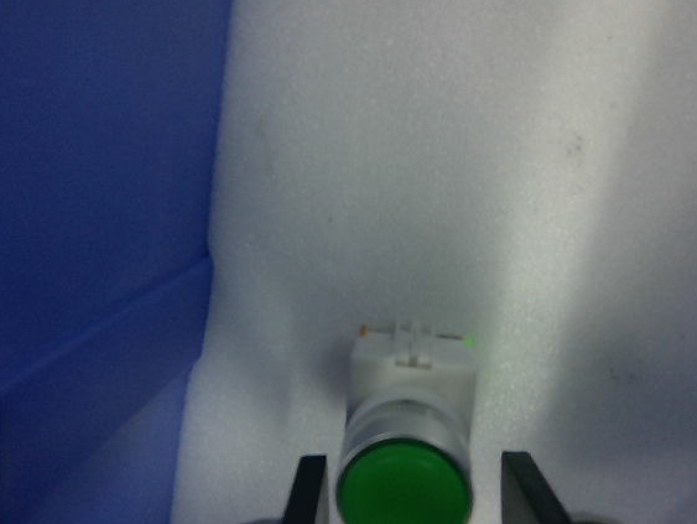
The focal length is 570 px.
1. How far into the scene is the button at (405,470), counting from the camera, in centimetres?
about 13.0 cm
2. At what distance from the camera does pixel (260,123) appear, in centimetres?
about 18.7 cm
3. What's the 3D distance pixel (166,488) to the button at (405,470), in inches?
about 4.9 in
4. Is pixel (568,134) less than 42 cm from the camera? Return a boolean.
true
